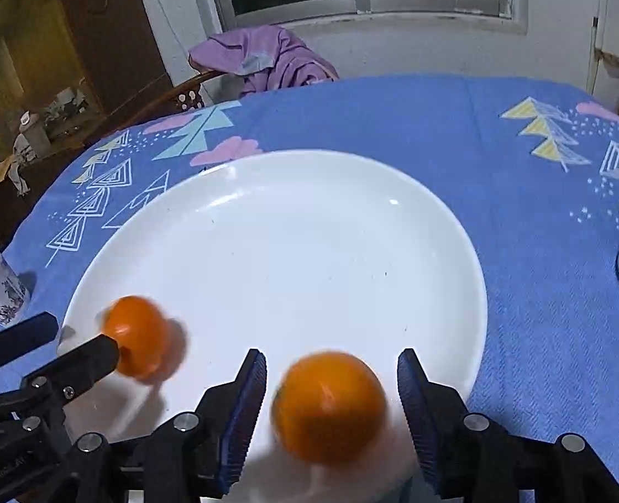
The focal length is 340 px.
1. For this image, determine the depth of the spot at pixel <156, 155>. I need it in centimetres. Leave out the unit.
40.3
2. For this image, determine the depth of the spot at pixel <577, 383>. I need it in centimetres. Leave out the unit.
12.9
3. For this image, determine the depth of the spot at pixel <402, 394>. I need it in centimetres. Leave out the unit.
10.2
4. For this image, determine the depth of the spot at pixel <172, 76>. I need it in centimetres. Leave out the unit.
121.9
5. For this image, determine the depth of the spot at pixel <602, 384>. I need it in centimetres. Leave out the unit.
12.3
